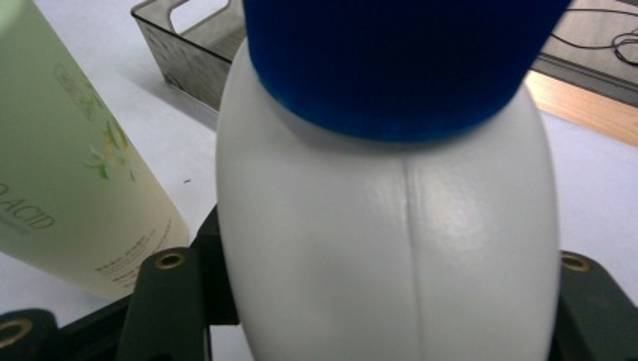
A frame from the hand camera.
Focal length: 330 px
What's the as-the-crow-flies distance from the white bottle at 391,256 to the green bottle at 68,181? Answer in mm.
Roughly 137 mm in a straight line.
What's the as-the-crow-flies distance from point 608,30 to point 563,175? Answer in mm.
Roughly 1851 mm in a straight line.
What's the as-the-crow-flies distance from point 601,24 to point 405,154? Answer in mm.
Roughly 2155 mm in a straight line.
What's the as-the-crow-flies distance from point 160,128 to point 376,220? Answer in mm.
Roughly 304 mm in a straight line.
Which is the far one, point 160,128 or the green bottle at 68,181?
Point 160,128 is the more distant one.
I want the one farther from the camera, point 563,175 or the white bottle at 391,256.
Point 563,175 is more distant.
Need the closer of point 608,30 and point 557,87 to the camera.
I'd say point 557,87.
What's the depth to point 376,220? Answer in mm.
Close to 64 mm.
